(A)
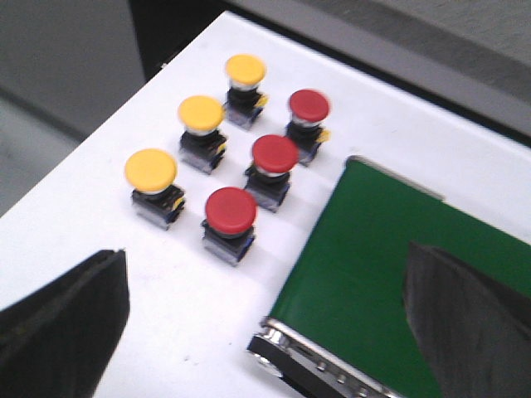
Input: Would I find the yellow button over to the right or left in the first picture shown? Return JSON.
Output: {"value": "left"}
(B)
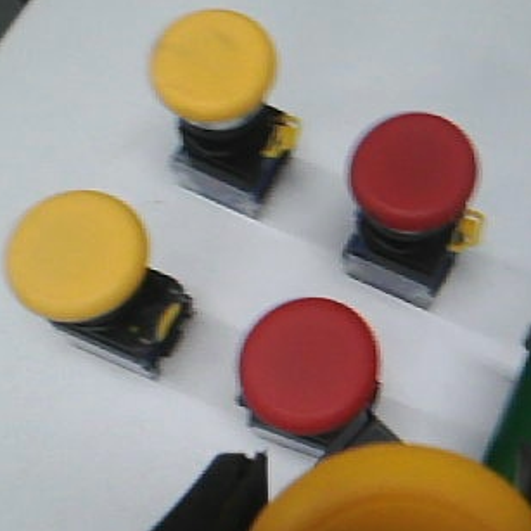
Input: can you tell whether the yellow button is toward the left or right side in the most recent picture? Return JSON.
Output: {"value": "left"}
